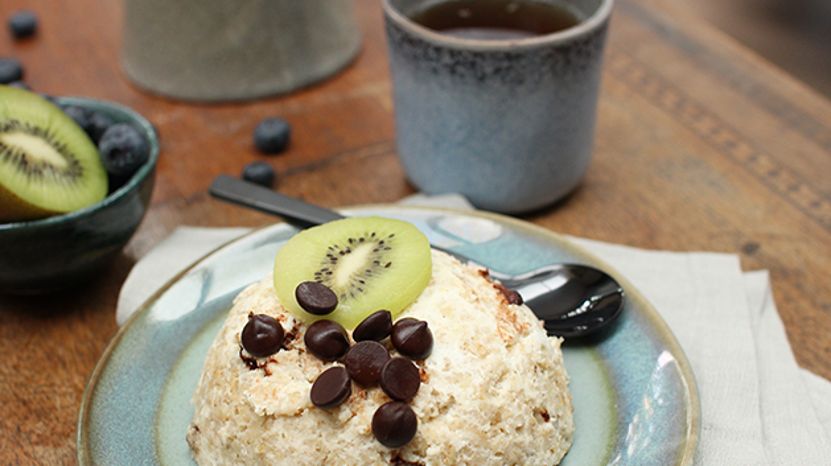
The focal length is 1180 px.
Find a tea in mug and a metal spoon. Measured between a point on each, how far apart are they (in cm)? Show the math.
Tea in mug: pixel (493, 15), depth ≈ 47.2 cm
Metal spoon: pixel (538, 289), depth ≈ 39.2 cm
Difference across the image ≈ 10.9 cm
Depth difference = 47.2 - 39.2 = 8.0 cm
Distance = sqrt(difference across the image^2 + depth difference^2) = sqrt(10.9^2 + 8.0^2) = 13.5 cm
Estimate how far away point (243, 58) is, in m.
0.545
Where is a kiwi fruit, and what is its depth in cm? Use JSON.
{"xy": [16, 159], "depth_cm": 40.6}
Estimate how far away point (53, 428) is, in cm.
38.6
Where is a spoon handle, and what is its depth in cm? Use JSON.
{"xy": [270, 202], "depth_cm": 41.0}
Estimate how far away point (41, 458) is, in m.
0.375
